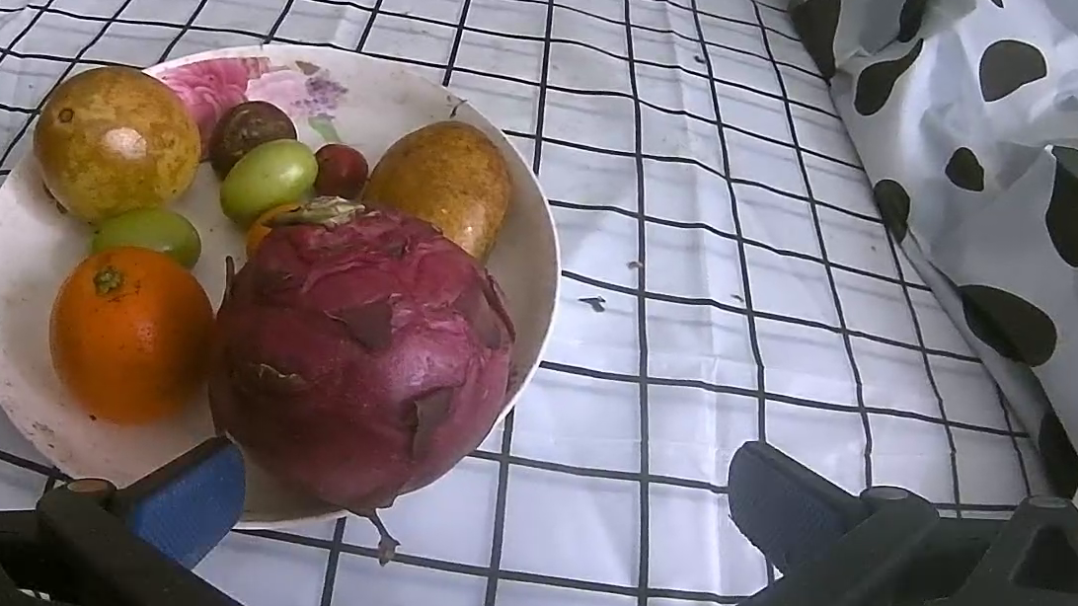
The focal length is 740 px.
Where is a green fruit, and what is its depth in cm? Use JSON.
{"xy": [270, 175], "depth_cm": 25.0}
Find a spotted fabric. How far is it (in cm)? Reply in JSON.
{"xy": [1060, 95], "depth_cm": 32.7}
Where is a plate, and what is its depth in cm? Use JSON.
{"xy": [337, 95], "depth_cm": 29.8}
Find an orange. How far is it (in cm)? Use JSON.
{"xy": [133, 318], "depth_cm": 18.1}
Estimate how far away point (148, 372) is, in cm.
18.4
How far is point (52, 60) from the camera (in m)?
0.315
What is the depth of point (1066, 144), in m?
0.296
